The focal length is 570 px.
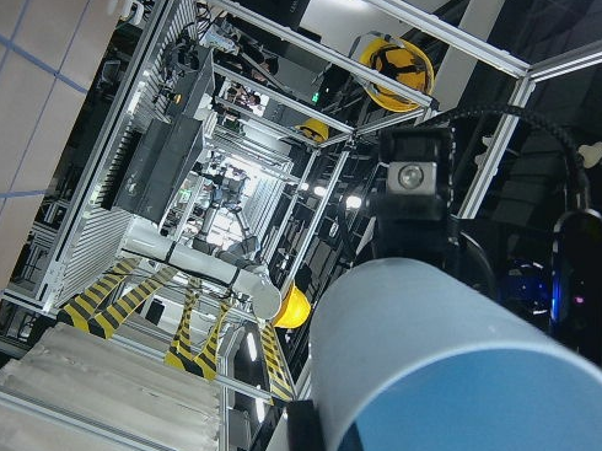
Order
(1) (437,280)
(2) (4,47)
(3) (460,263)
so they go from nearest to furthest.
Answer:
(1) (437,280)
(3) (460,263)
(2) (4,47)

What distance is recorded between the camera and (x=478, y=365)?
180 mm

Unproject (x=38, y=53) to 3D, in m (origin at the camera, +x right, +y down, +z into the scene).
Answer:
(-0.421, -0.276, 0.897)

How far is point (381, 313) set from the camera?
154mm

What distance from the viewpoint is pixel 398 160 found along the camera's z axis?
21.3 cm

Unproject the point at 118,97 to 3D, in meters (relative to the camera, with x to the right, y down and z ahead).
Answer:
(-0.570, -0.400, 1.760)

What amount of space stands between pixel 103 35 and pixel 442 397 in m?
1.195

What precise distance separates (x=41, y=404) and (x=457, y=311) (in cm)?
154.0

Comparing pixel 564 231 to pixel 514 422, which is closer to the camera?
pixel 514 422

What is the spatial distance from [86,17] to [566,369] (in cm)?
109.9

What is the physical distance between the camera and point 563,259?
0.304 meters

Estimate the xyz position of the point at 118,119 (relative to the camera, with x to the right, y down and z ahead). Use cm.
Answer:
(-57.4, -33.3, 177.2)

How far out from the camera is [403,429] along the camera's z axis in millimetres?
194

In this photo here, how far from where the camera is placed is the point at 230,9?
6.019 ft

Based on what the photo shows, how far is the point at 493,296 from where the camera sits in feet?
0.904

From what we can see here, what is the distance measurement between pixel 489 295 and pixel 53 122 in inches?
40.99

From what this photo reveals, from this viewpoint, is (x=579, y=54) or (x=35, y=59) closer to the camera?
(x=35, y=59)

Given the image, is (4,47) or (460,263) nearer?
(460,263)

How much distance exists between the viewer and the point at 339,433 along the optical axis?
0.125m

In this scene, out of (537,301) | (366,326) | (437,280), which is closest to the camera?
(366,326)

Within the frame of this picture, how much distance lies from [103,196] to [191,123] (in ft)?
1.333

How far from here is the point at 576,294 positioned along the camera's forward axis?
0.964ft

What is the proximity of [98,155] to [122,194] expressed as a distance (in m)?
0.271
